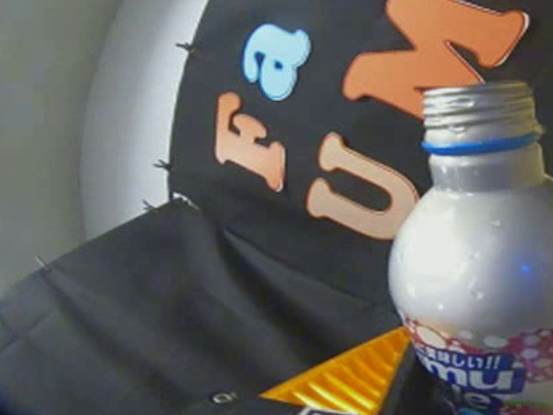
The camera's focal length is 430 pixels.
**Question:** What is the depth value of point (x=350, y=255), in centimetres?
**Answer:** Looks like 130.9 cm.

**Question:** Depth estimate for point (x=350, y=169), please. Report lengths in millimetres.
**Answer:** Approximately 1119 mm.

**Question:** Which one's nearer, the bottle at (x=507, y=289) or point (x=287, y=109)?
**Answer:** The bottle at (x=507, y=289), by the look of it.

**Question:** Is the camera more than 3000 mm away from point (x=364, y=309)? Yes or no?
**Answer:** No

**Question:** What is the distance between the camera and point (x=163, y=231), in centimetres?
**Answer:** About 162.9 cm.

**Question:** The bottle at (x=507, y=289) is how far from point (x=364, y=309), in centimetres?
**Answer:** roughly 136.9 cm

